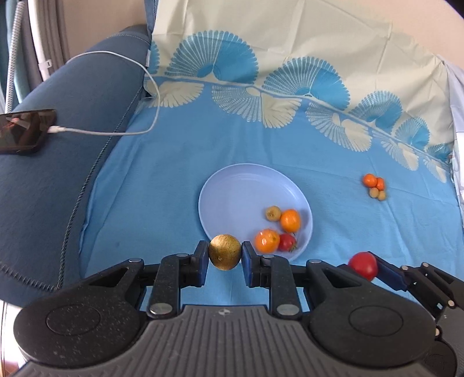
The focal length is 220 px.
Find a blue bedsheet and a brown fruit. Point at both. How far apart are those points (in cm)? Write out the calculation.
Blue bedsheet: pixel (142, 211), depth ≈ 32.7 cm
Brown fruit: pixel (224, 250), depth ≈ 13.1 cm
Difference across the image ≈ 13.4 cm
Depth difference = 32.7 - 13.1 = 19.6 cm
Straight-line distance = √(difference across the image² + depth difference²) = √(13.4² + 19.6²) = 23.7 cm
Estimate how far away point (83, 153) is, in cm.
27.7
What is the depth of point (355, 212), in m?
0.404
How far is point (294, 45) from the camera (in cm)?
47.3
